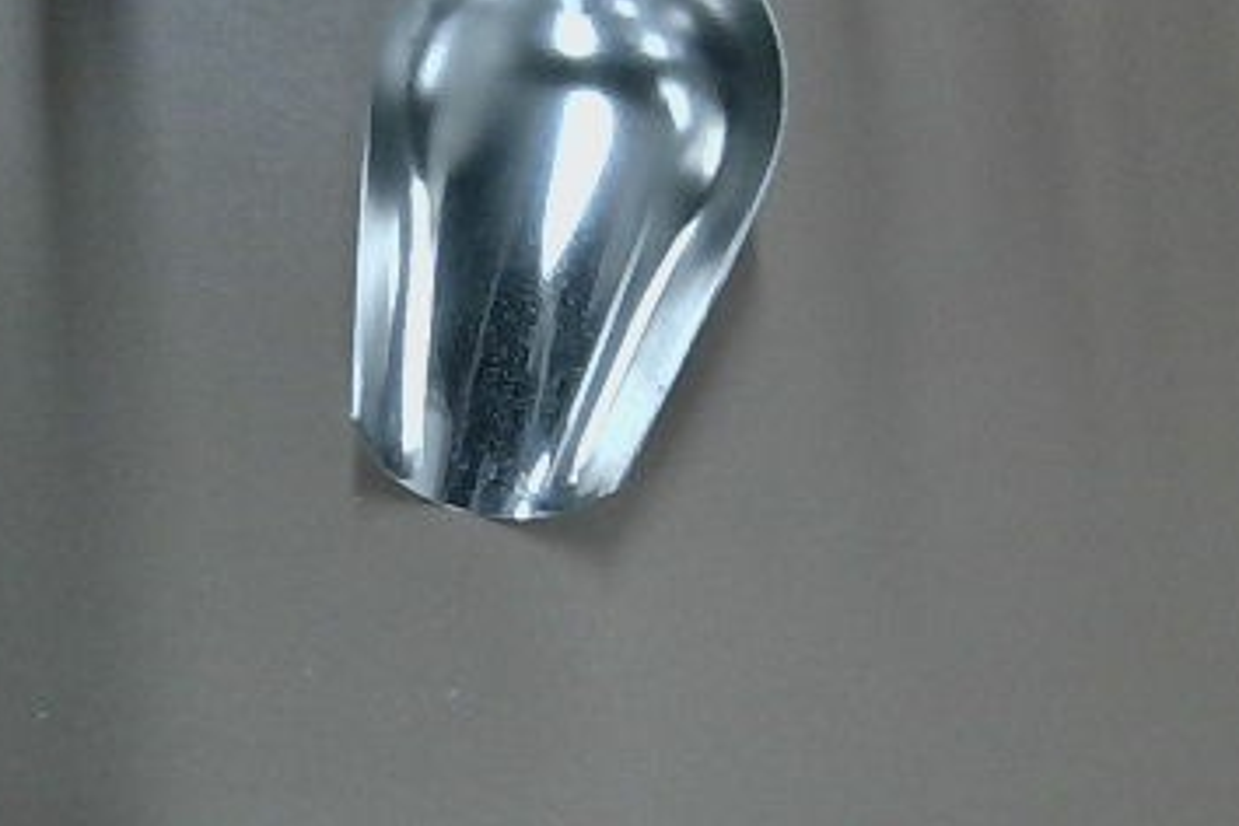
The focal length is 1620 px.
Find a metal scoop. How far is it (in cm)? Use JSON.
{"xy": [579, 96], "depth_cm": 38.2}
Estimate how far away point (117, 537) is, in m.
0.403
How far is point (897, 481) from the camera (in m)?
0.412
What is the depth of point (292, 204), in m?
0.412
